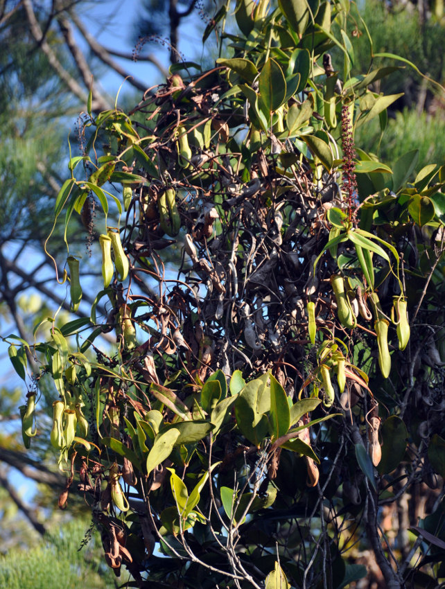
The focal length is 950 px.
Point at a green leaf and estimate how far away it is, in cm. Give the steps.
Pixel: (278, 409)
Opposite edges: (272, 375), (280, 436)
Apparent size = √((280 - 272)² + (436 - 375)²) = 62 px
Actual size ≈ 10.5 cm
Depth = focal length × actual size / apparent size = 950 × 10.5 / 62 = 160.9 cm
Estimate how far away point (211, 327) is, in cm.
185.8
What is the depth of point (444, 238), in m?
1.859
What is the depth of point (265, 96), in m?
1.783
